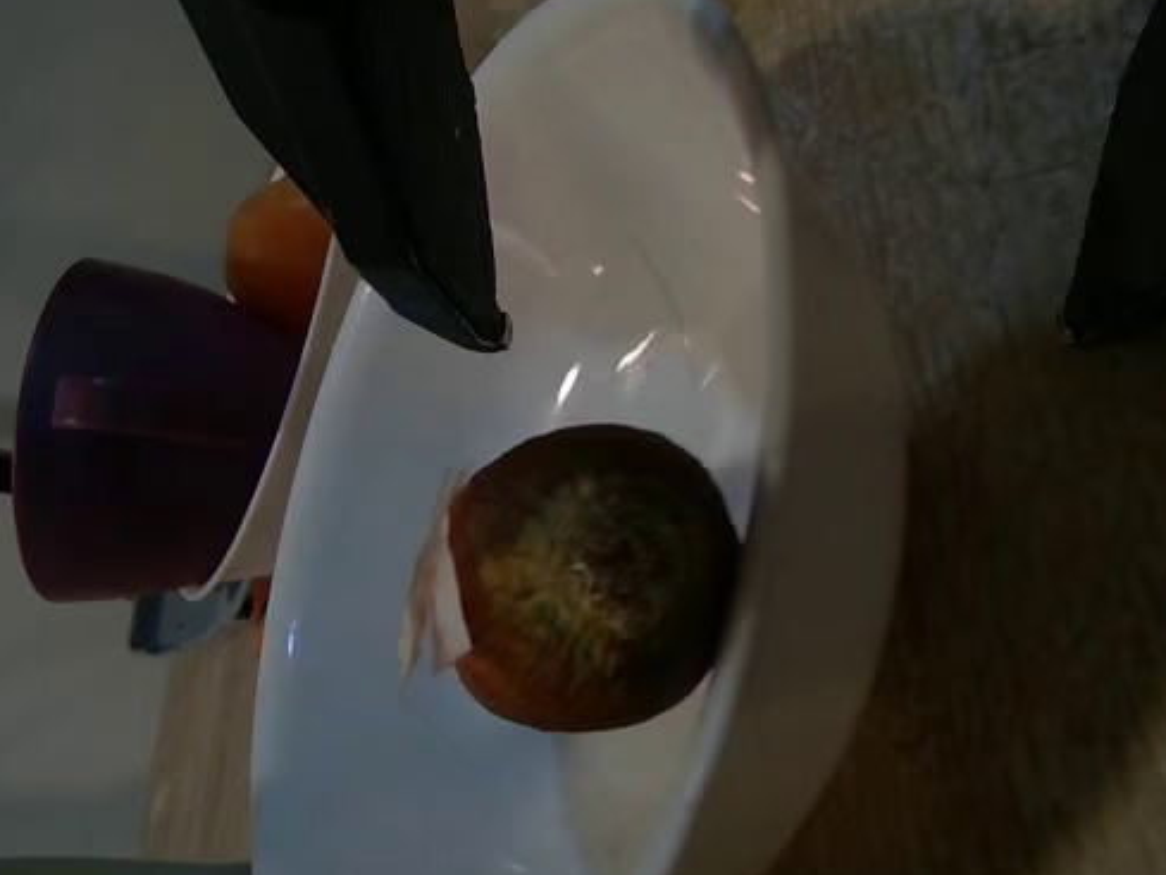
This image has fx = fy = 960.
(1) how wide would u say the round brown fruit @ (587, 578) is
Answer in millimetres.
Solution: around 24 mm
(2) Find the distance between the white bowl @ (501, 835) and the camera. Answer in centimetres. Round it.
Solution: around 16 cm
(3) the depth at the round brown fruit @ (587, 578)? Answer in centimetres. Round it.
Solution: around 8 cm
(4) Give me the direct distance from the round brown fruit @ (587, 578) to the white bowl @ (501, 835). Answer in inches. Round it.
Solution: around 4 in
